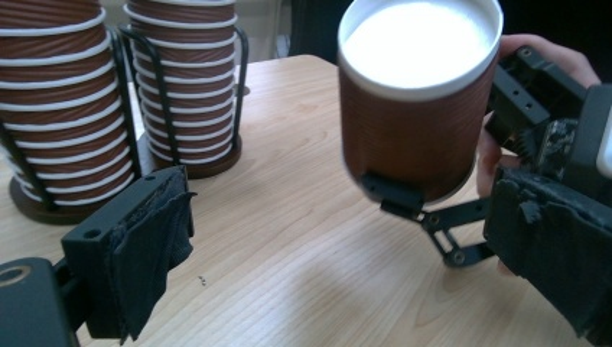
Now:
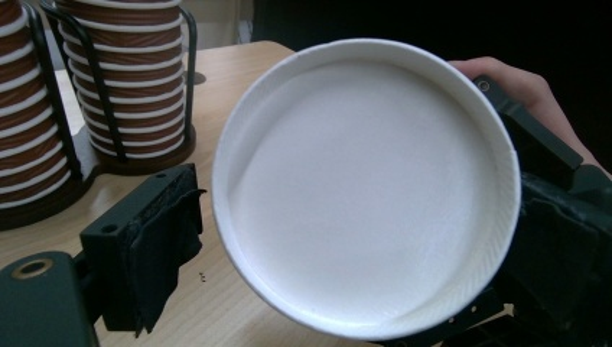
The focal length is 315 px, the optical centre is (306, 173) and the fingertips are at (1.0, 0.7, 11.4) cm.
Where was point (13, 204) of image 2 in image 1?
[87, 201]
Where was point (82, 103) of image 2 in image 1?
[146, 112]
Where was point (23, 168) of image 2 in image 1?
[98, 169]
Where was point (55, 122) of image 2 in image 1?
[125, 129]
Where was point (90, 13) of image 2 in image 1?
[160, 33]
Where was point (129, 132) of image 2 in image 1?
[184, 139]
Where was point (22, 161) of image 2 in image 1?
[97, 163]
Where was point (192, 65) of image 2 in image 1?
[243, 78]
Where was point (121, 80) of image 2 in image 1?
[182, 92]
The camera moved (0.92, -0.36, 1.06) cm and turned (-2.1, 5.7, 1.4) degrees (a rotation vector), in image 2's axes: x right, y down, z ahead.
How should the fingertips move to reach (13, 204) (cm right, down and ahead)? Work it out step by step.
Same point in image 1: (87, 201)
Lens distortion: small
Corrected for the turn = (87, 201) rotated by (2.1, -5.7, -1.4) degrees = (38, 197)
Disparity in x = 38 - 13 = 25 px
Pixels from centre = 38 - 306 = -268 px
Depth = (focal length * move right - pixels from centre * move ahead) / disparity = (315 * 0.92 - (-268) * 1.06) / 25 = (289.8 - (-284.08)) / 25 = 573.88 / 25 = 23.0 cm
Right of the camera ~ -21.6 cm
Down from the camera ~ 2.3 cm
From the fingertips = (right, down, depth) - fingertips = (-21.6, 2.3, 23.0) - (1.0, 0.7, 11.4) = (-22.6, 1.6, 11.6) cm
Would closing now pinch that exact spot? no
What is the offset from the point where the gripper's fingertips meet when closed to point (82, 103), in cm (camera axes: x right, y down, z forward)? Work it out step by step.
Same point in image 1: (146, 112)
Lens distortion: small
Corrected for the turn = (146, 112) rotated by (2.1, -5.7, -1.4) degrees = (101, 101)
Disparity in x = 101 - 82 = 19 px
Pixels from centre = 101 - 306 = -205 px
Depth = (focal length * move right - pixels from centre * move ahead) / disparity = (315 * 0.92 - (-205) * 1.06) / 19 = (289.8 - (-217.3)) / 19 = 507.1 / 19 = 26.7 cm
Right of the camera ~ -19.2 cm
Down from the camera ~ -6.0 cm
From the fingertips = (right, down, depth) - fingertips = (-19.2, -6.0, 26.7) - (1.0, 0.7, 11.4) = (-20.2, -6.7, 15.3) cm
Would closing now pinch that exact spot? no
